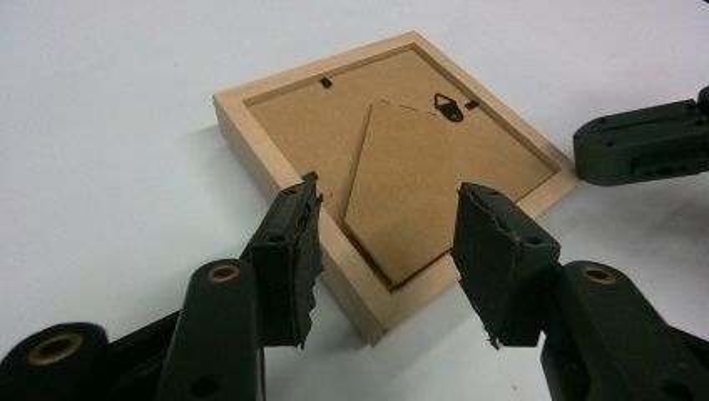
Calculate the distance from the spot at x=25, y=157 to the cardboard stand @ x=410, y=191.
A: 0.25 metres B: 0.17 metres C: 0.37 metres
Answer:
B
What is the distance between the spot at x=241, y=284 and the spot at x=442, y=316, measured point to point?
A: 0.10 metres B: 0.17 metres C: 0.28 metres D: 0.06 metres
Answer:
A
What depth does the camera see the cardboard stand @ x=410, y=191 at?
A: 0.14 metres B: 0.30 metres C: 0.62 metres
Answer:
A
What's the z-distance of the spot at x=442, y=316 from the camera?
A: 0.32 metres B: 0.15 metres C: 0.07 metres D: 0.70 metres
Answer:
B
